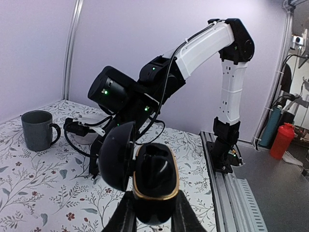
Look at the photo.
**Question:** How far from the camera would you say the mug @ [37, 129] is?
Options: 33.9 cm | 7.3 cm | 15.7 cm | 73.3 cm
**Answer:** 33.9 cm

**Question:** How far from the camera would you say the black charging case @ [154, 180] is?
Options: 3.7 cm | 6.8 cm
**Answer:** 6.8 cm

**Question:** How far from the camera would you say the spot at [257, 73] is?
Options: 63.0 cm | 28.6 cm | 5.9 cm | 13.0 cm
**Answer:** 63.0 cm

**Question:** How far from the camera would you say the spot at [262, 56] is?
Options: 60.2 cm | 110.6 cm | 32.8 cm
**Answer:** 60.2 cm

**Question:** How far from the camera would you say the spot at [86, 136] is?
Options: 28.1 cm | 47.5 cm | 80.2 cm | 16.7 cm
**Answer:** 47.5 cm

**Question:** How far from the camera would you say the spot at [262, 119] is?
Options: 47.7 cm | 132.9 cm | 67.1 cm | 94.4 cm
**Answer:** 67.1 cm

